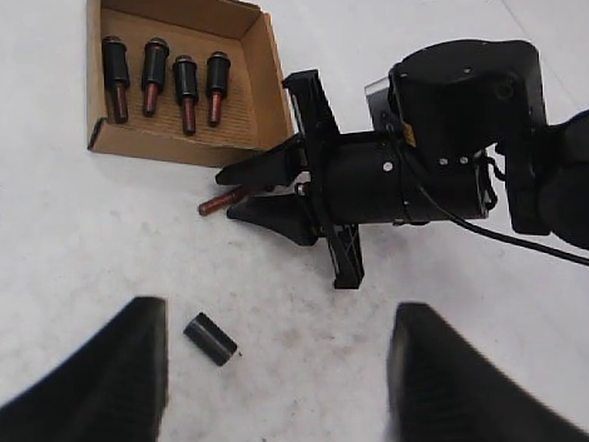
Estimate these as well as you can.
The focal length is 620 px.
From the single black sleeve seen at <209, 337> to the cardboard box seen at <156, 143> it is 5.6 in.
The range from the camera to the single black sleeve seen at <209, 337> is 15.8 in.
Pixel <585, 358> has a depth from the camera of 23.0 in.
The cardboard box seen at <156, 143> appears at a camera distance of 17.3 in.
